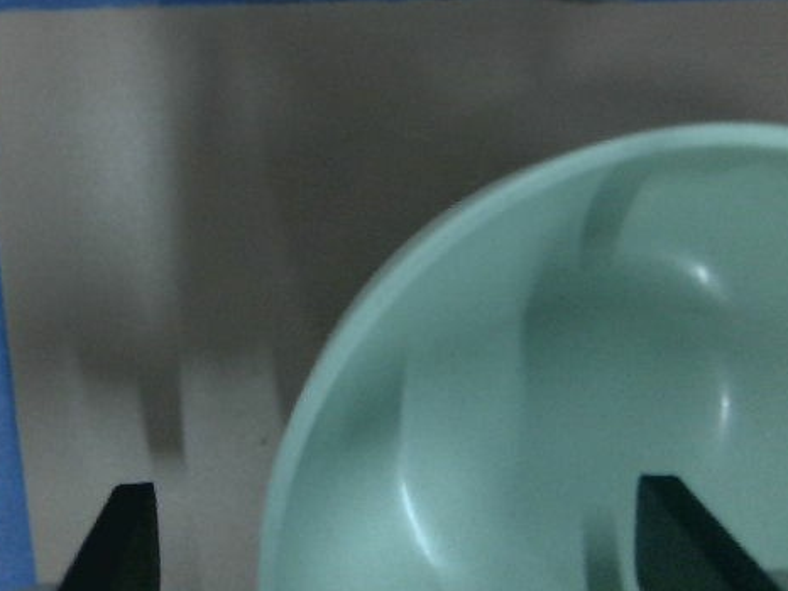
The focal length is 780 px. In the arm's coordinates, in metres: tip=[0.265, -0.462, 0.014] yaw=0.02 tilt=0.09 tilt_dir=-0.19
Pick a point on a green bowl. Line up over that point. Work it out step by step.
Green bowl: pixel (640, 305)
Going straight down, the gripper lands at: (391, 496)
Offset right in the picture: about 0.055 m
Offset up in the picture: about 0.035 m
Picture right, in the arm's axes = (cos(yaw), sin(yaw)) = (cos(0.02), sin(0.02)) = (1.000, 0.020)
Picture up, in the arm's axes = (-sin(yaw), cos(yaw)) = (-0.020, 1.000)
Move = offset right * picture right + offset up * picture up = 0.055 * (1.000, 0.020) + 0.035 * (-0.020, 1.000) = (0.054, 0.036) m
Goal = tip + move = (0.265, -0.462) + (0.054, 0.036) = (0.319, -0.426) m
Distance to move = sqrt(0.054^2 + 0.036^2) = 0.065 m
Lined up already (within 0.02 m)? 0.065 >= 0.02, so no
